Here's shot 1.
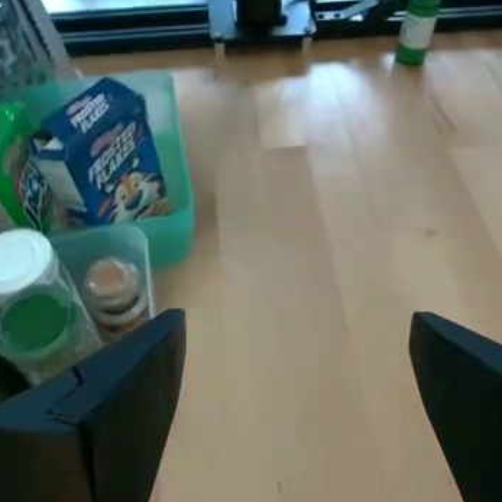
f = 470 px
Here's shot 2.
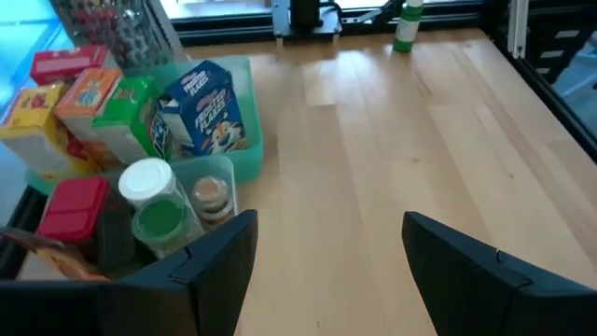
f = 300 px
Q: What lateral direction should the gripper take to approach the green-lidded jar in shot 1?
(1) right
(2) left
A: (2) left
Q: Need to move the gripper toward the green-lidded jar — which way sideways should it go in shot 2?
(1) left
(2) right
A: (1) left
